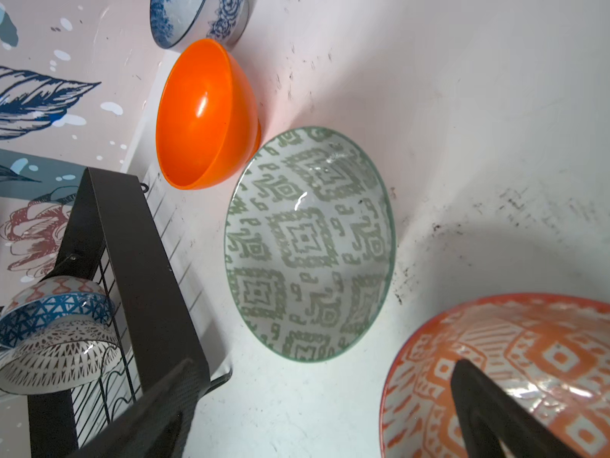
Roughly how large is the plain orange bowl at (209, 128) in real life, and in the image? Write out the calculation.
True size ≈ 10.9 cm
Edge pixels: (192, 44), (216, 184)
Size in pixels = sqrt((216 - 192)^2 + (184 - 44)^2) = 142 px
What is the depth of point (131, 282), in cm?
23.6
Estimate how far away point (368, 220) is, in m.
0.162
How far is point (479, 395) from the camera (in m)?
0.079
